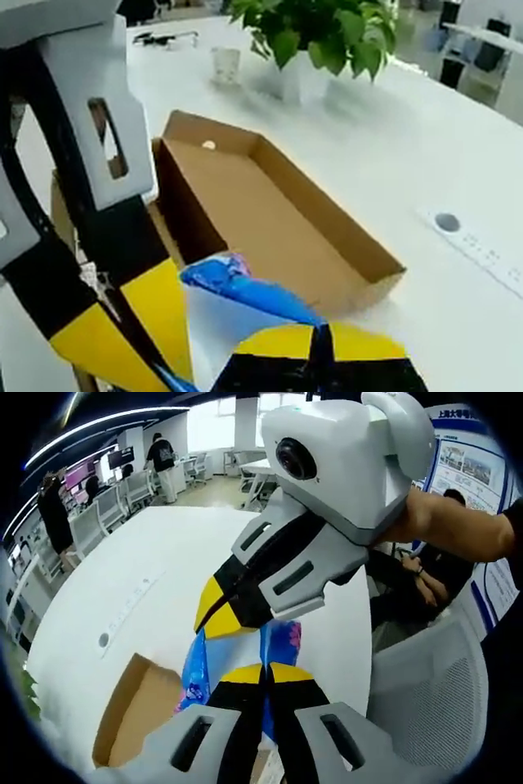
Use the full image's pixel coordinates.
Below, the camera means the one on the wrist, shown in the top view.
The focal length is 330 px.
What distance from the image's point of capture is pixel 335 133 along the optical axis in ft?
2.044

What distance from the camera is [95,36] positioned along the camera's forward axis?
91 mm

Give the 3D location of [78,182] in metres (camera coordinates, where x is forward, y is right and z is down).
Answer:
(0.092, -0.057, -0.003)

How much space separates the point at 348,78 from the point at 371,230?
0.620 meters

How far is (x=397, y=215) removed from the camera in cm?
44.1

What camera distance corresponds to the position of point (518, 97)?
2.198m

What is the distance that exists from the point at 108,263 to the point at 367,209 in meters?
0.408

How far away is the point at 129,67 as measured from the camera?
92.8 centimetres

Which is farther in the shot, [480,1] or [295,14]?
[480,1]

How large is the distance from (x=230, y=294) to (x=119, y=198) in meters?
0.061

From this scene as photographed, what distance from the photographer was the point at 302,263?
31.8 centimetres

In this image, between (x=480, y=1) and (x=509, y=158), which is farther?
(x=480, y=1)

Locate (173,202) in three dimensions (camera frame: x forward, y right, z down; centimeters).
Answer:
(41.0, -11.1, 1.0)

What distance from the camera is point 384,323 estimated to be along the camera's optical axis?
31.2 cm

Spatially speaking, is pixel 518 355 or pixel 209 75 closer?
pixel 518 355

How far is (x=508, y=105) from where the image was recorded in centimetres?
233.3

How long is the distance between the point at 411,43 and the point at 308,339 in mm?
5238

